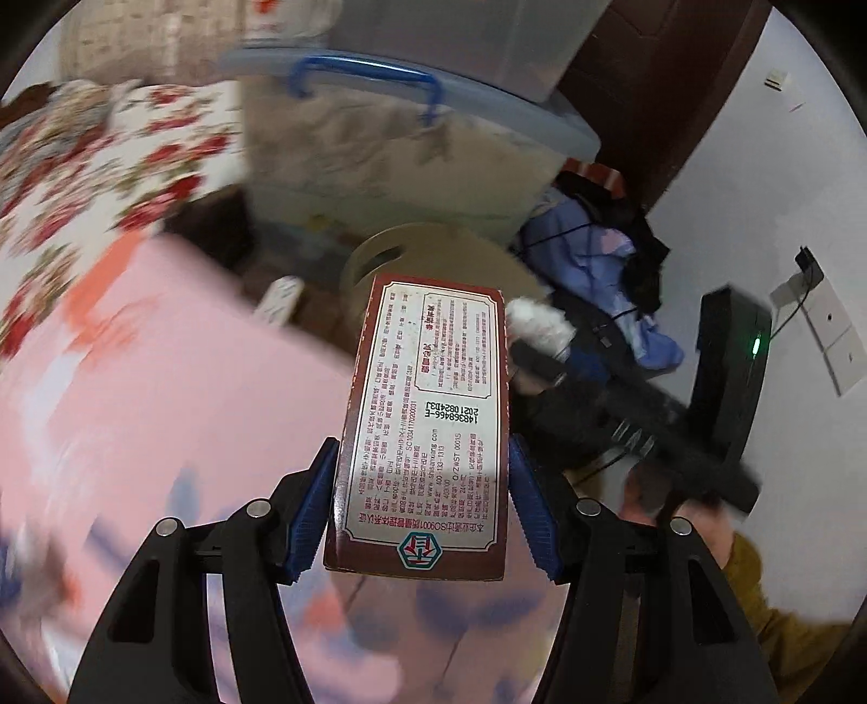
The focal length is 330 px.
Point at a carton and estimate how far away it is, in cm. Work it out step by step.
Pixel: (427, 427)
Endpoints: (345, 422), (507, 438)
Size in pixels = sqrt((507 - 345)^2 + (438 - 422)^2) = 163 px
Real size ≈ 5.7 cm
Distance from the camera = focal length * real size / size in pixels = 330 * 5.7 / 163 = 11.5 cm
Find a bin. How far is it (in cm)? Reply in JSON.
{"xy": [379, 254], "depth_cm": 35.9}
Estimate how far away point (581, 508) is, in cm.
7.4
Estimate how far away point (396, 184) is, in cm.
33.6
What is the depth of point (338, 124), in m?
0.281
